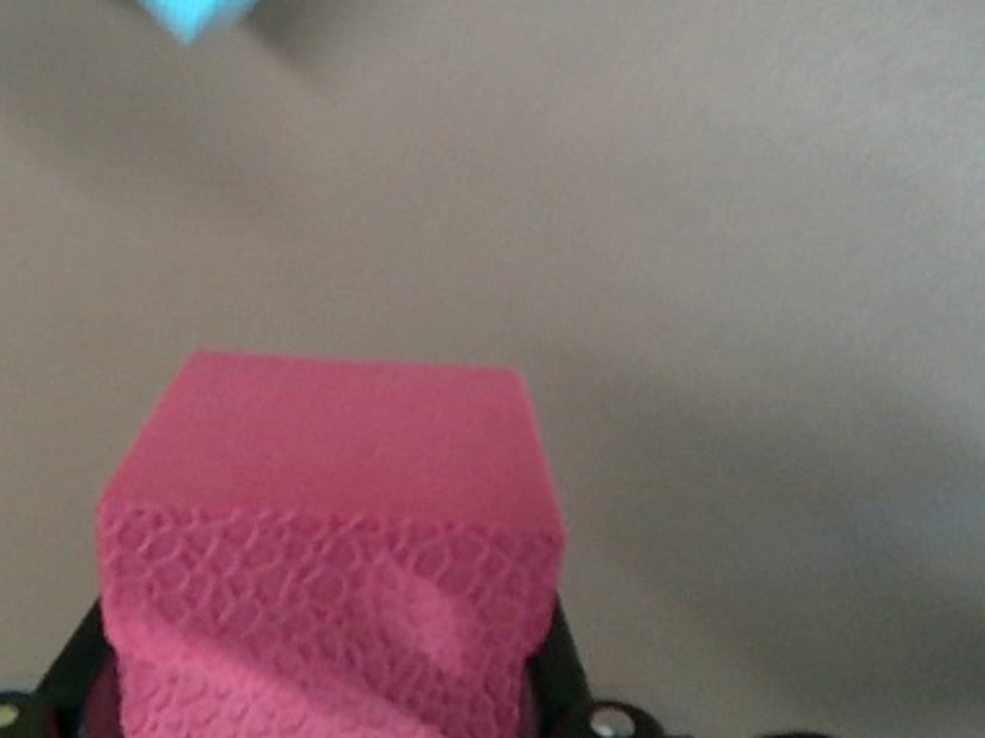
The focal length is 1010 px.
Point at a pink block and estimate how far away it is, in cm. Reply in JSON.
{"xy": [330, 534], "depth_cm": 12.3}
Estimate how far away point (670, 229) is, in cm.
34.9
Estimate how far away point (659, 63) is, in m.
0.328
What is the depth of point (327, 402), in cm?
15.8
